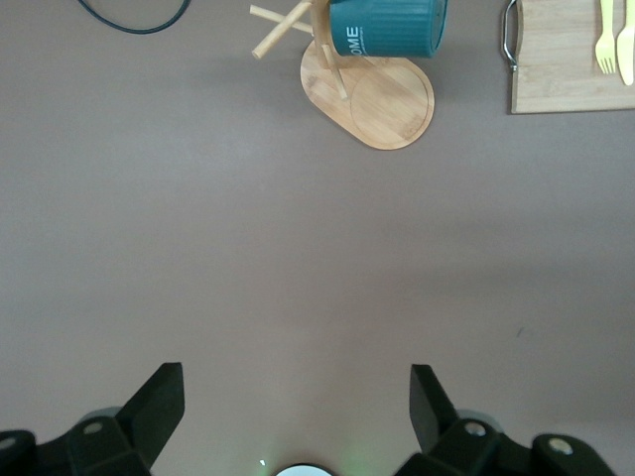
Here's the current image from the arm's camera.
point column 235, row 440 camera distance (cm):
71
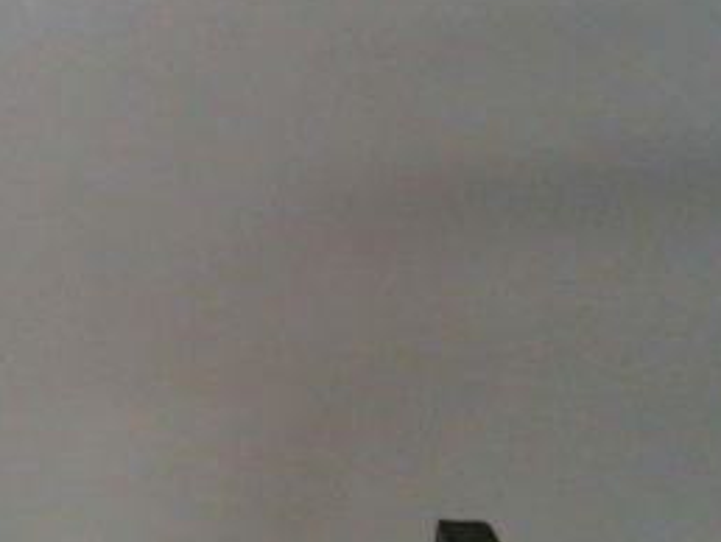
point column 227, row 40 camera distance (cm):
59
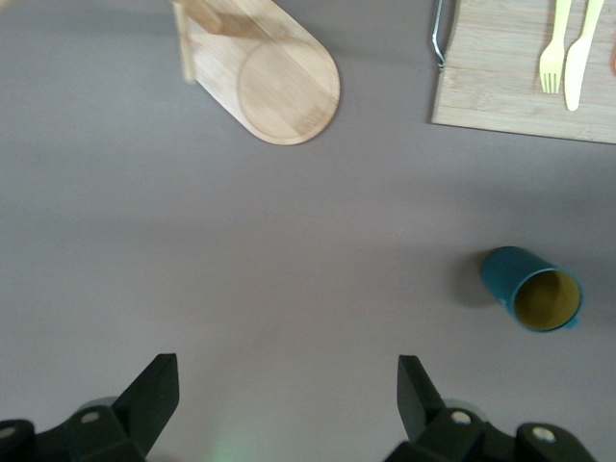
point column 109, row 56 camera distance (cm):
48
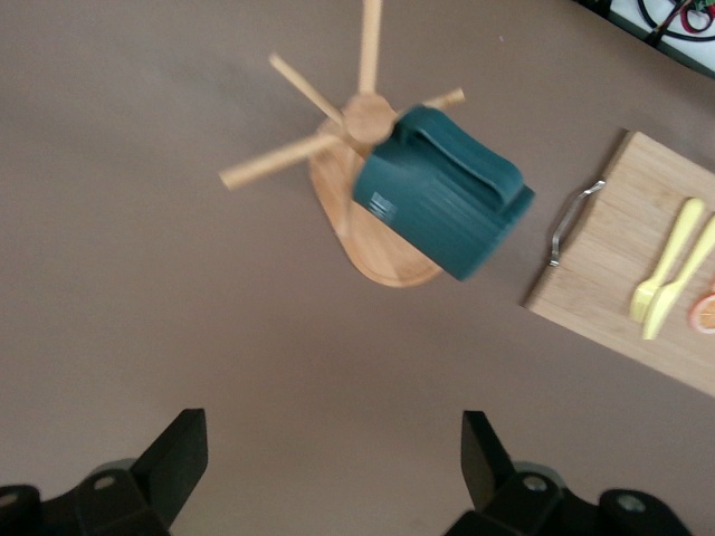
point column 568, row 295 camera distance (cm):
54
